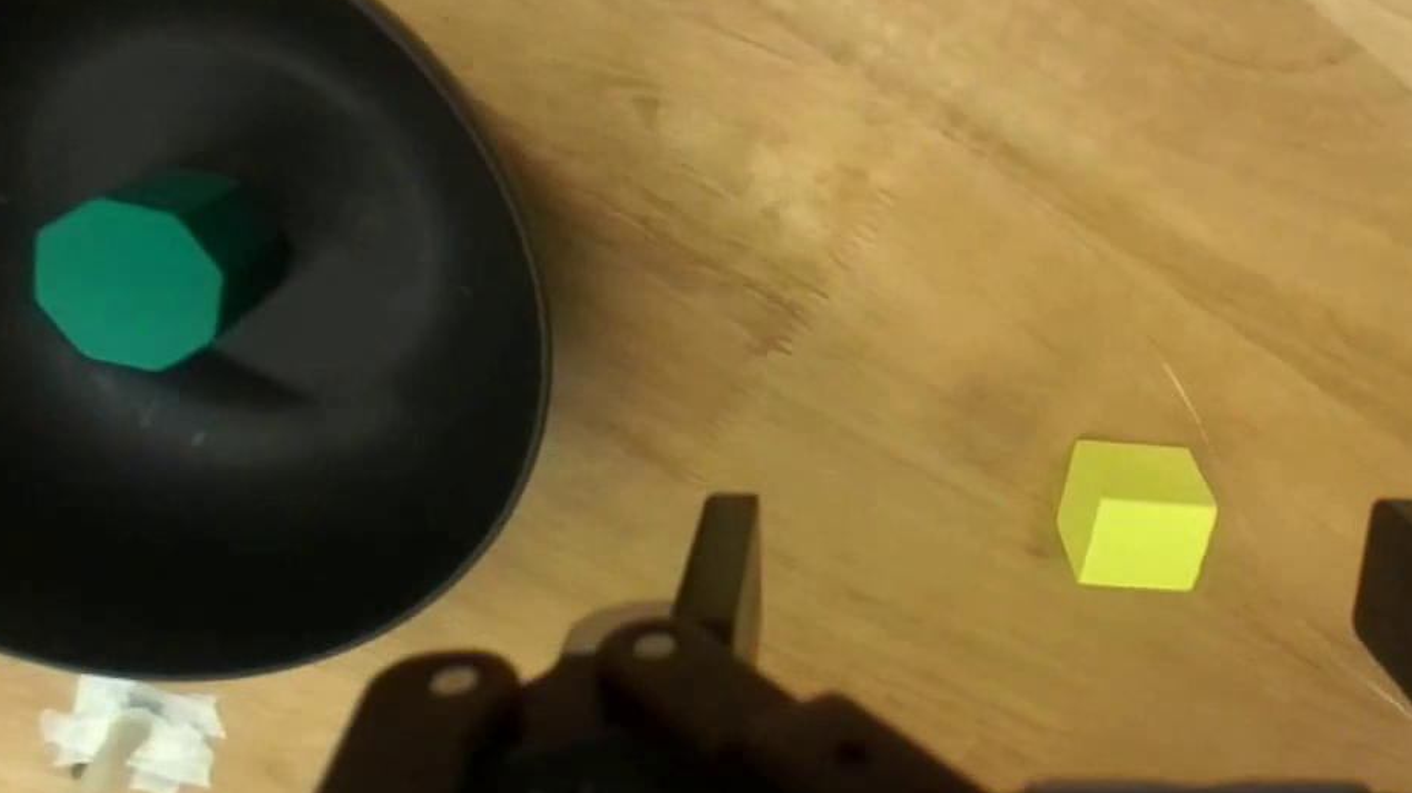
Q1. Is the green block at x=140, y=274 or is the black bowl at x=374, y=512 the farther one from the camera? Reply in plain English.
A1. Ranking the green block at x=140, y=274 and the black bowl at x=374, y=512 by depth, the farther comes out as the black bowl.

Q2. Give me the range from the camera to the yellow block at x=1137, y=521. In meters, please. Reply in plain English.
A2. Seen from the camera, the yellow block at x=1137, y=521 lies at a depth of 0.308 meters.

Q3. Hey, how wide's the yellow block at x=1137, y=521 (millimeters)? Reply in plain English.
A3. From the image, the width of the yellow block at x=1137, y=521 is estimated at 43 millimeters.

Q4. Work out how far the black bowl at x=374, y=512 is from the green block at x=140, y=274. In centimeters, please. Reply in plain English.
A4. A straight line from the black bowl at x=374, y=512 to the green block at x=140, y=274 would be 7.7 centimeters long.

